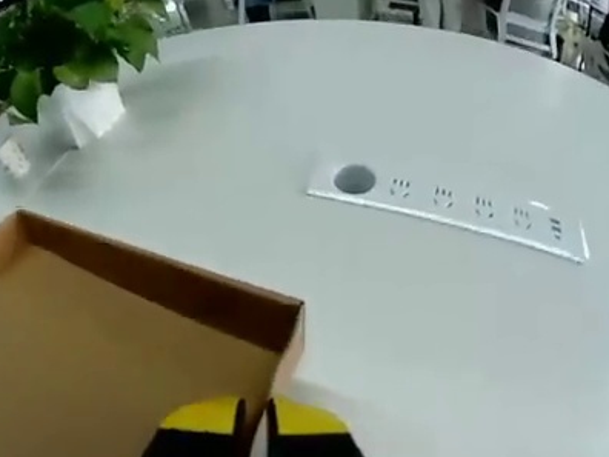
Between the point at (x=428, y=17) and the point at (x=488, y=360), the nearer to the camera turns out to be the point at (x=488, y=360).
The depth of the point at (x=13, y=76) is 29.0 cm.
The segment joining the point at (x=386, y=306) and the point at (x=337, y=288) has a length of 4.0 cm.
Looking through the camera, the point at (x=386, y=306) is about 22.7 cm away.
